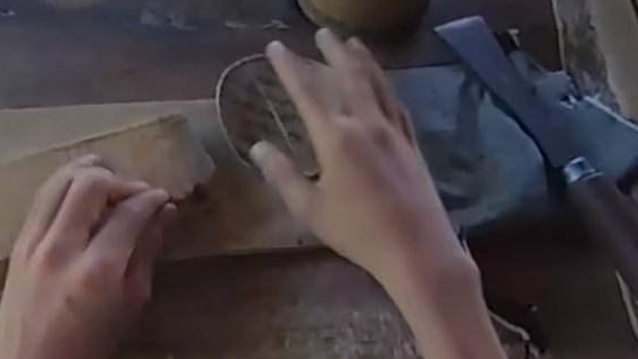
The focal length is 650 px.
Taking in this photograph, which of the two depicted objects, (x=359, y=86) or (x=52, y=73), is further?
(x=52, y=73)

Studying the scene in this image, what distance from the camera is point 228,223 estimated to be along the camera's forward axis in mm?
375

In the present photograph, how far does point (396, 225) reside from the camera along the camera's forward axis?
31.8cm

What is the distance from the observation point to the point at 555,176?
1.375 feet

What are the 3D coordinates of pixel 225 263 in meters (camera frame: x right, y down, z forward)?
(-0.054, 0.048, 0.371)

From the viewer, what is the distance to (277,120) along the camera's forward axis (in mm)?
416

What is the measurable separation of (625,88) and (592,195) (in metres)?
0.105

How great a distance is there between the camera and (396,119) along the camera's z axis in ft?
1.186

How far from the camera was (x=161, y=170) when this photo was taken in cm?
36.0

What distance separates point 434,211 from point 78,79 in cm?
25.8

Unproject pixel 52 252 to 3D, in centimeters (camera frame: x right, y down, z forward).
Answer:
(-12.1, 3.3, 28.7)

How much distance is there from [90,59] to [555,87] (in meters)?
0.328

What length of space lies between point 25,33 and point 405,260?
0.312 metres

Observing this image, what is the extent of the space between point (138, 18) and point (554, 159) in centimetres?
30.2

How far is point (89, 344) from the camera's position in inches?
11.94

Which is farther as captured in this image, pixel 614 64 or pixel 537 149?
pixel 614 64

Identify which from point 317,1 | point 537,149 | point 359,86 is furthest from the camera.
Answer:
point 317,1

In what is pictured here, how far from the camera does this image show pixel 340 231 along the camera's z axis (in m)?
0.330

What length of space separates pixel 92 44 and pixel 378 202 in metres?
0.251

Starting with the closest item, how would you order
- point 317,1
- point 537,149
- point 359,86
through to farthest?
point 359,86 < point 537,149 < point 317,1

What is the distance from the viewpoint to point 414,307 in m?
0.314

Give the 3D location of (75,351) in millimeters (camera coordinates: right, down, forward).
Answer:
(-114, 79, 299)
